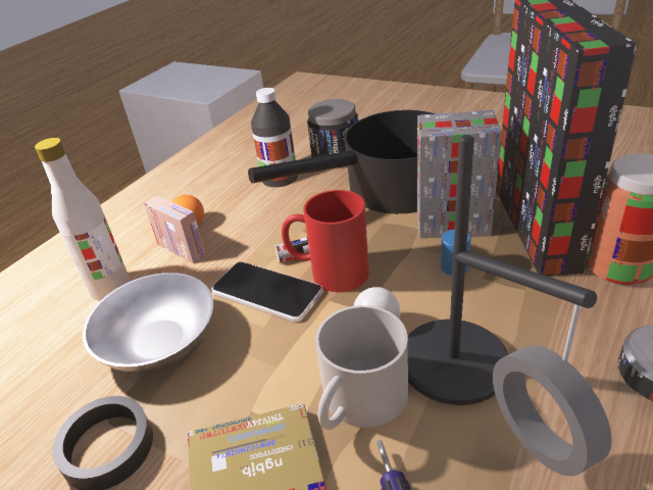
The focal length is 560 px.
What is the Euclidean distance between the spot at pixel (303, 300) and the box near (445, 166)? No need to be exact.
10in
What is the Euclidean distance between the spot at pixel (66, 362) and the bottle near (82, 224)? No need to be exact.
7in
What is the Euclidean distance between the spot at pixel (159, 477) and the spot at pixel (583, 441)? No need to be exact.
15in
